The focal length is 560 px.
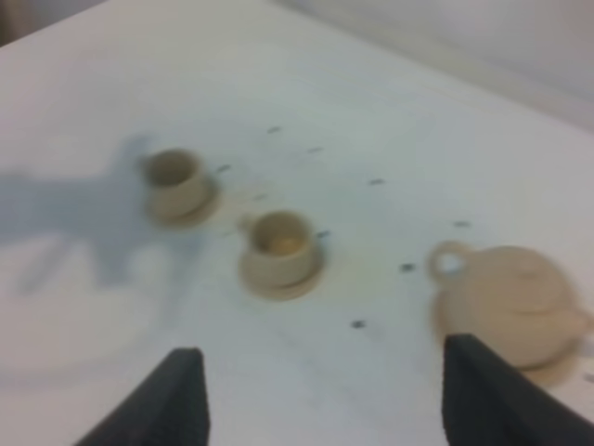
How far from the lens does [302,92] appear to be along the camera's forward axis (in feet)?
2.181

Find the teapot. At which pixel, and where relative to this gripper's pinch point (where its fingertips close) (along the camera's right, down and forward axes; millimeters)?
(515, 297), offset (139, 18, 253)

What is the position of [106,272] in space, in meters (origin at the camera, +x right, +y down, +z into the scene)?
(-0.168, 0.042, 0.497)

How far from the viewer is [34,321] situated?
1.533 ft

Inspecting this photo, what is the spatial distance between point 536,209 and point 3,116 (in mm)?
590

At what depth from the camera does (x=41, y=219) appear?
54.7cm

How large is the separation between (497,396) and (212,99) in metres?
0.602

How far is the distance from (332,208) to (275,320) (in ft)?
0.433

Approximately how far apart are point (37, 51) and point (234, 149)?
1.167 feet

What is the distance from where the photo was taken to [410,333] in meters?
0.436

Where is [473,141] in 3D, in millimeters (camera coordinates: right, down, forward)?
(180, -85, 586)

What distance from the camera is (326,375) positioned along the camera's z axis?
1.362 feet

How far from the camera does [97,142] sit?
62.1cm

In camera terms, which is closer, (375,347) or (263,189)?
(375,347)

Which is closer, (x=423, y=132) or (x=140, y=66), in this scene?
(x=423, y=132)

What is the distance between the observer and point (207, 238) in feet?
1.694

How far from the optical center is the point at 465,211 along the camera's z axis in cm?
52.0

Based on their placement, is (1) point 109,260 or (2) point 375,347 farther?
(1) point 109,260
